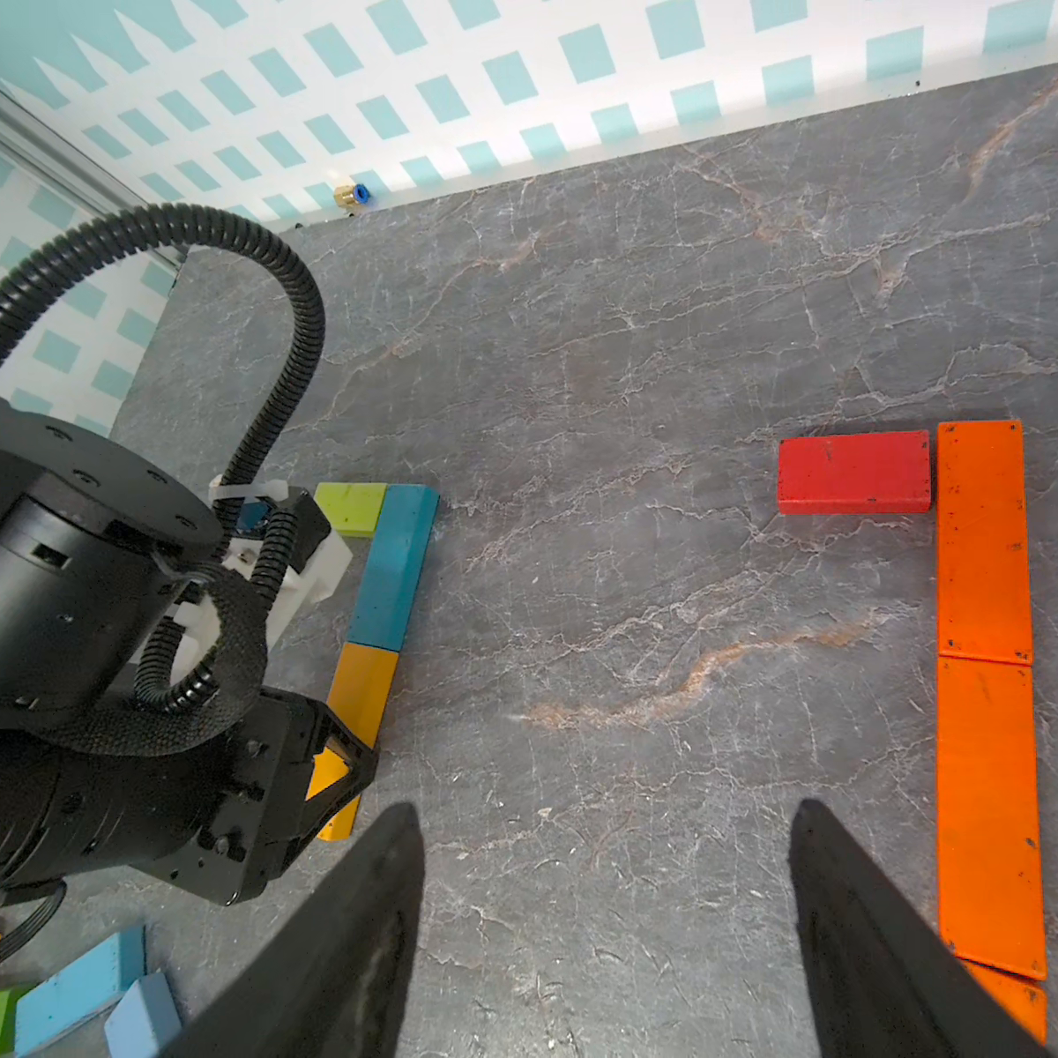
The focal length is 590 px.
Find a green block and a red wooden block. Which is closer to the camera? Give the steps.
Green block: pixel (348, 501), depth ~ 37.0 cm
Red wooden block: pixel (865, 472), depth ~ 25.0 cm
Depths: 25.0 < 37.0
Answer: red wooden block
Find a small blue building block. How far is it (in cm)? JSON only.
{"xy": [142, 1026], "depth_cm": 30.7}
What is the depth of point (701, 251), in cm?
34.1
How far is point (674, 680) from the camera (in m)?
0.269
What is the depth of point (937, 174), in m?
0.297
